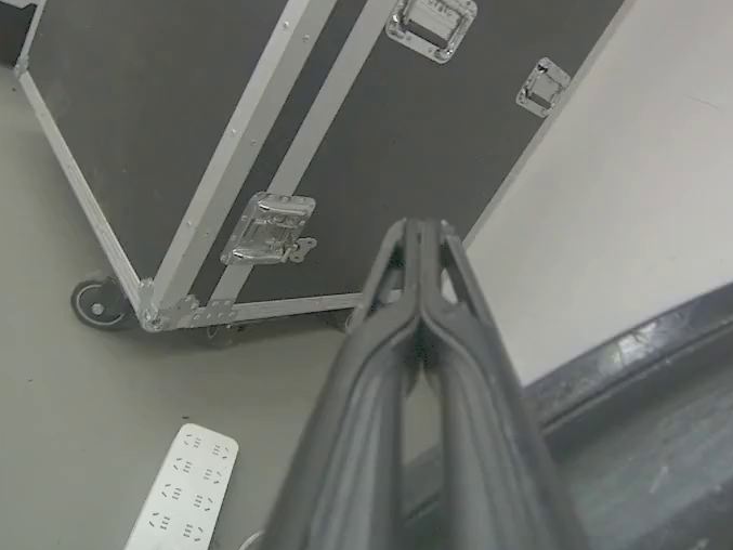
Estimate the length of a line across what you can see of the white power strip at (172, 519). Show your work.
Physical size ≈ 9.7 cm
Opposite edges: (142, 508), (211, 535)
Size in the image = sqrt((211 - 142)^2 + (535 - 508)^2) = 74 px
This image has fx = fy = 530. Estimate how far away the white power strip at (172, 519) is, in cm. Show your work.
Distance = focal length * physical size / size in the image = 530 * 9.7 / 74 = 69.5 cm
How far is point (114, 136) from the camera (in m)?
0.917
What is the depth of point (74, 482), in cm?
68.0
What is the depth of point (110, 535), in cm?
64.9
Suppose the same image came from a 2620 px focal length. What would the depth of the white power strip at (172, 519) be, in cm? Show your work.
Distance = focal length * physical size / size in the image = 2620 * 9.7 / 74 = 343.4 cm
